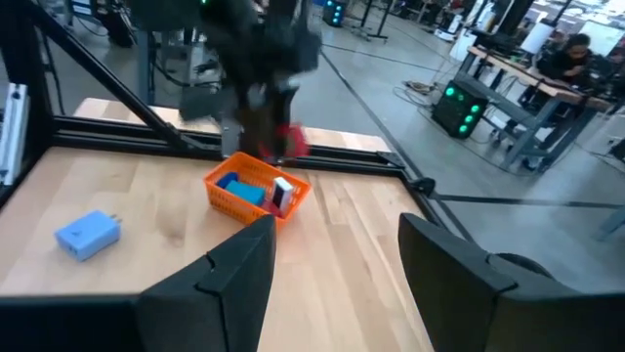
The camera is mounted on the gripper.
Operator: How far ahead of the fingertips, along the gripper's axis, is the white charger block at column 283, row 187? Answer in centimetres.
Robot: About 38.8 centimetres
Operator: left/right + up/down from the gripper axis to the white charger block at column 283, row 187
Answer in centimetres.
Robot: Left: 5.6 centimetres, down: 15.0 centimetres
